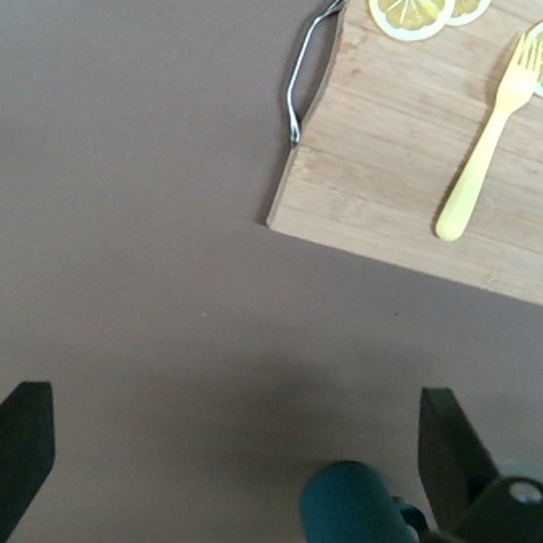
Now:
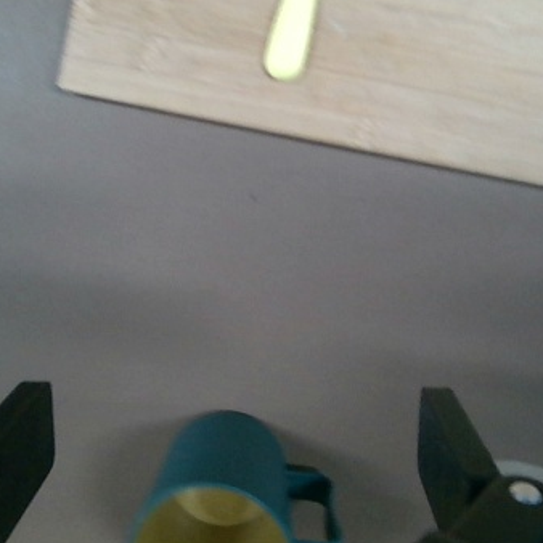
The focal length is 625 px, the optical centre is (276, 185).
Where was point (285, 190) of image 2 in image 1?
[420, 310]
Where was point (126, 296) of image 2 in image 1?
[288, 381]
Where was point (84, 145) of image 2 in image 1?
[273, 267]
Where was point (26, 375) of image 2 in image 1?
[201, 436]
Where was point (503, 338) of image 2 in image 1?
out of view
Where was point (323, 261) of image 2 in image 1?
[437, 361]
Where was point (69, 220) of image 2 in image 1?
[253, 324]
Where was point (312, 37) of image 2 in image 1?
[471, 208]
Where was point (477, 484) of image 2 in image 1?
on the gripper
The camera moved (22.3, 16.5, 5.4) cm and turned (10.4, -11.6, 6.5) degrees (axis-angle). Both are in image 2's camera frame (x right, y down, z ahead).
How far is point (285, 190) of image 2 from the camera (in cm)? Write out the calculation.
Same point in image 1: (420, 310)
Lens distortion: small
Without the rotation = (420, 310) rotated by (-10.4, 11.6, -6.5) degrees = (597, 421)
Parallax in x = 597 - 285 = 312 px
Pixels from centre = 597 - 276 = 321 px
Depth = (focal length * move right - pixels from centre * move ahead) / parallax = (625 * 22.3 - 321 * 5.4) / 312 = (13937.5 - 1733.4) / 312 = 12204.1 / 312 = 39.1 cm
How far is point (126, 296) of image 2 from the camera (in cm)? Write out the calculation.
Same point in image 1: (288, 381)
Lens distortion: small
Without the rotation = (288, 381) rotated by (-10.4, 11.6, -6.5) degrees = (455, 512)
Parallax in x = 455 - 126 = 329 px
Pixels from centre = 455 - 276 = 179 px
Depth = (focal length * move right - pixels from centre * move ahead) / parallax = (625 * 22.3 - 179 * 5.4) / 329 = (13937.5 - 966.6) / 329 = 12970.9 / 329 = 39.4 cm
